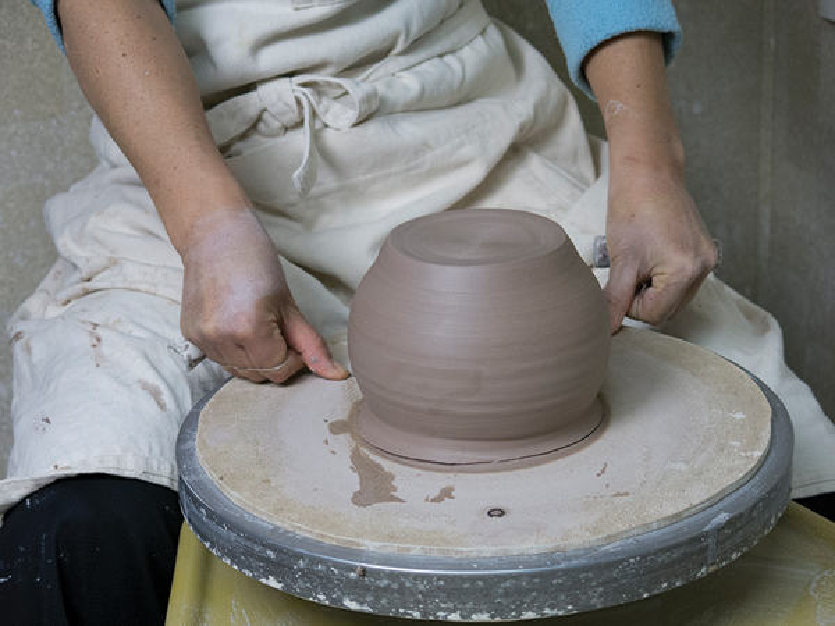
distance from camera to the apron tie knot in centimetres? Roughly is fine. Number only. 93
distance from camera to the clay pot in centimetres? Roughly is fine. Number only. 71
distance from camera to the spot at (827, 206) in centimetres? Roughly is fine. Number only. 123
